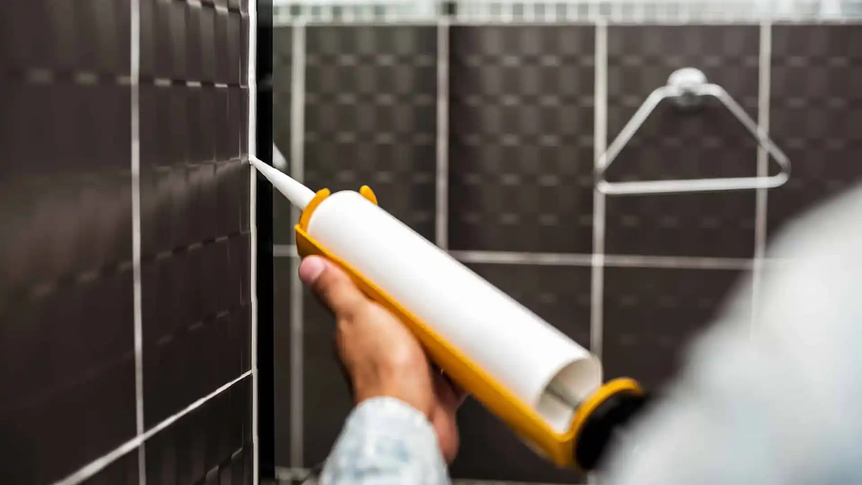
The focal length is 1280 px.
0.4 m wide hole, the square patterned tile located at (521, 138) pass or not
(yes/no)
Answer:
Yes.
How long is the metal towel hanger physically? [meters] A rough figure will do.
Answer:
~0.2 m.
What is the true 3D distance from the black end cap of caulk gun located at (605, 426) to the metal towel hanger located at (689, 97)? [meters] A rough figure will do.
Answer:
~0.7 m.
